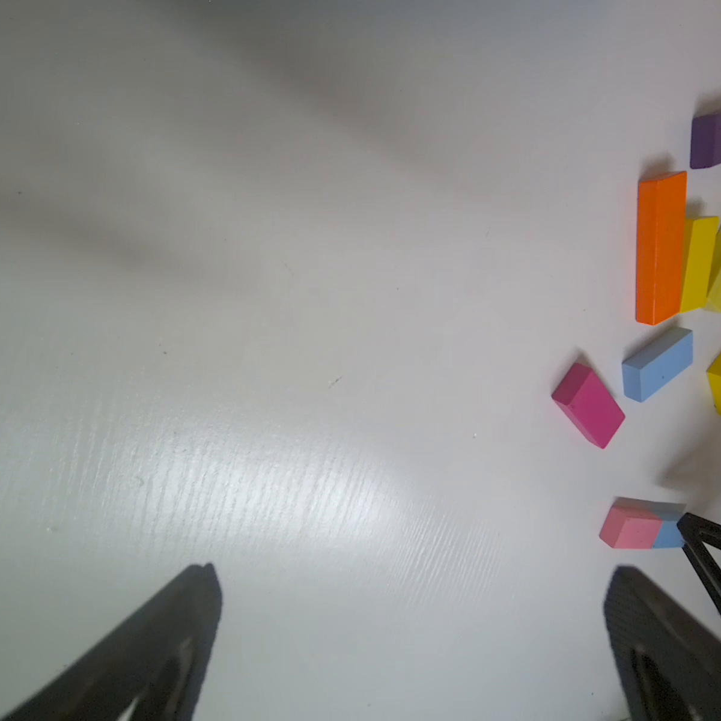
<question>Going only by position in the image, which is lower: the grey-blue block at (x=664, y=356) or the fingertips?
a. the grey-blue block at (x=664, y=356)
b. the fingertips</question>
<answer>b</answer>
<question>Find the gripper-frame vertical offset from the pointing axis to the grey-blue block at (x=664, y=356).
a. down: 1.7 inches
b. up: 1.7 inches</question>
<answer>a</answer>
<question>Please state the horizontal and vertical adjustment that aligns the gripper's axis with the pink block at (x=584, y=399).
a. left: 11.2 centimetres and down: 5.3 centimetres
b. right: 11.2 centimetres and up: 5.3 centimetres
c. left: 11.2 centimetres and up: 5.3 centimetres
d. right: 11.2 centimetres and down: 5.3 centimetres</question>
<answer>d</answer>
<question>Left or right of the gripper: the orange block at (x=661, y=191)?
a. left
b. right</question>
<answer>b</answer>
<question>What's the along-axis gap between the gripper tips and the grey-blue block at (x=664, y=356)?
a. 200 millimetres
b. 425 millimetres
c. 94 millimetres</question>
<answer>a</answer>
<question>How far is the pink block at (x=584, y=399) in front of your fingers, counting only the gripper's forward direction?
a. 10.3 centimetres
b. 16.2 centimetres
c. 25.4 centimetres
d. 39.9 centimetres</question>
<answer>b</answer>
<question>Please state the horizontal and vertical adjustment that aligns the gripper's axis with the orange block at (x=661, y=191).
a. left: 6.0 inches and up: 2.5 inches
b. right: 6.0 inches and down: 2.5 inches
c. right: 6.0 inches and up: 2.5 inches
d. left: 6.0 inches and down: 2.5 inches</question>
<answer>c</answer>
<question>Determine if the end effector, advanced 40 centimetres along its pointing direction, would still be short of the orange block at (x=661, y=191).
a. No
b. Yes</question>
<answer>a</answer>
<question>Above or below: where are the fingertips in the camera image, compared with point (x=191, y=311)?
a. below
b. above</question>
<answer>a</answer>
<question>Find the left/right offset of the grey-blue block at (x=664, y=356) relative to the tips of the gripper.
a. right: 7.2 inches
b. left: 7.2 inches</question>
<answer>a</answer>
